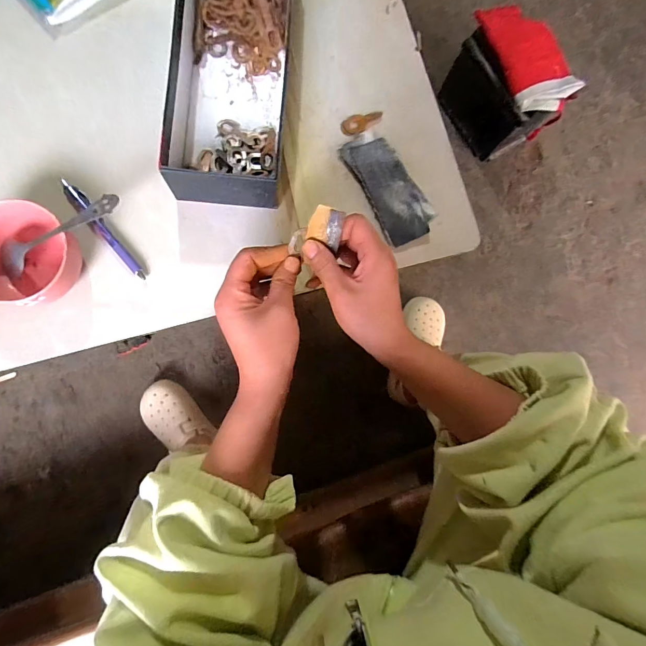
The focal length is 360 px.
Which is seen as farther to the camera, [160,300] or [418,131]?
[418,131]

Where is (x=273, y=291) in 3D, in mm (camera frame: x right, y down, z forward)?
(-42, -26, 309)

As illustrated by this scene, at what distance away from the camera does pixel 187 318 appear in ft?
1.379

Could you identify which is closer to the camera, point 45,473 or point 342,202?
point 342,202

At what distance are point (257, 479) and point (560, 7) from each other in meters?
1.481

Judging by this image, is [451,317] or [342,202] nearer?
[342,202]

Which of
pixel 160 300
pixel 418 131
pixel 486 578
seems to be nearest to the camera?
pixel 486 578

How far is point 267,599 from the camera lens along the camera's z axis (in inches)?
10.81

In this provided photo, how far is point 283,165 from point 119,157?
7.49 inches

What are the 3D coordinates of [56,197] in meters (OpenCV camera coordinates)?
(-0.296, -0.139, 0.400)

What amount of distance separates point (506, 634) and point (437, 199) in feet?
1.408

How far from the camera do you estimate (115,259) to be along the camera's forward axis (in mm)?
406

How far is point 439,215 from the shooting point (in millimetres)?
468

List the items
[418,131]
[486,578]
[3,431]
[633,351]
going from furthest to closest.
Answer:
[633,351], [3,431], [418,131], [486,578]

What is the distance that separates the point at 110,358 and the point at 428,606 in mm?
769

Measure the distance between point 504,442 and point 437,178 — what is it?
33.2 cm

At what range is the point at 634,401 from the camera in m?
0.919

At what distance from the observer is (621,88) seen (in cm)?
105.6

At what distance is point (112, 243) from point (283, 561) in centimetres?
36.8

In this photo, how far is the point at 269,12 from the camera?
1.452 ft

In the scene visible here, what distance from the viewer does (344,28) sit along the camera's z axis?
1.593 feet

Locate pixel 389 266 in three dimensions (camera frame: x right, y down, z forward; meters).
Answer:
(0.056, -0.047, 0.310)

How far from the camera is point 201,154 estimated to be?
17.00 inches
